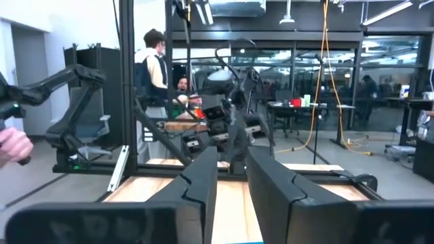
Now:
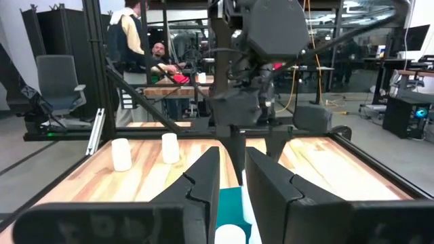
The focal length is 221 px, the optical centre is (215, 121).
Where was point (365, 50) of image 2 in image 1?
[387, 89]
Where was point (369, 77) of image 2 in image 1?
[394, 116]
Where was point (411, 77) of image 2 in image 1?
out of view
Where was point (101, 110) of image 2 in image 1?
[125, 147]
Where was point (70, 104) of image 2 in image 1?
[94, 132]
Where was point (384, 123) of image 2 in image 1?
[415, 167]
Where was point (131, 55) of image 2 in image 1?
[155, 91]
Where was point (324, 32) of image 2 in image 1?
[343, 69]
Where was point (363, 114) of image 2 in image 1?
[389, 156]
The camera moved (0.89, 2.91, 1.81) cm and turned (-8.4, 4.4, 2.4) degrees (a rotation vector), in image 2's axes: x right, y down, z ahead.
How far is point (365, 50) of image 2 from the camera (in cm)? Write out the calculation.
Match in image 1: (387, 89)
Lens distortion: small
Corrected for the turn = (387, 89) rotated by (8.4, -4.4, -2.4) degrees = (364, 51)
Shift in x = 364 - 365 = -1 px, too small to triangulate
Estimated depth ≈ 441.2 cm
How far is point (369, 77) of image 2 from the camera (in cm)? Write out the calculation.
Match in image 1: (394, 116)
Lens distortion: small
Corrected for the turn = (394, 116) rotated by (8.4, -4.4, -2.4) degrees = (369, 78)
Shift in y = 78 - 77 = 1 px, too small to triangulate
Estimated depth ≈ 452.8 cm
